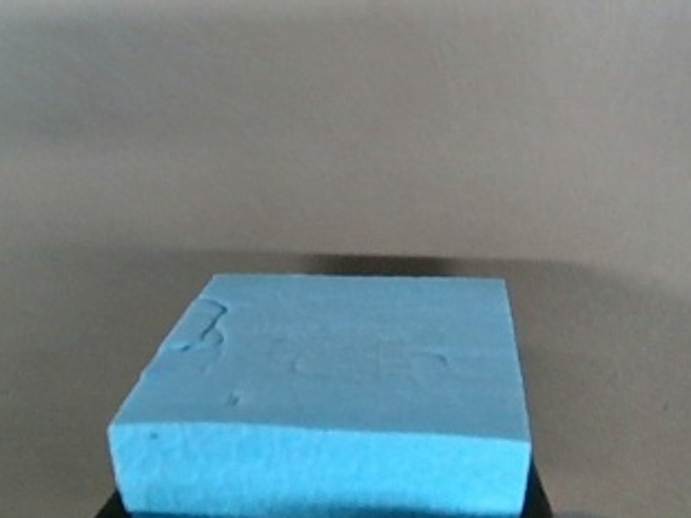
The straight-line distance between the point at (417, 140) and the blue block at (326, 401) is 78 millimeters.
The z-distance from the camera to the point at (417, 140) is 192 millimeters.
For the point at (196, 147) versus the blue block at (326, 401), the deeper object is the point at (196, 147).
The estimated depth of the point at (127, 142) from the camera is 204 millimeters.
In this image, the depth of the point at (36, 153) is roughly 208 millimeters.
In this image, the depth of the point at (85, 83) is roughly 201 millimeters.
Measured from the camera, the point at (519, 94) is 185 millimeters away.
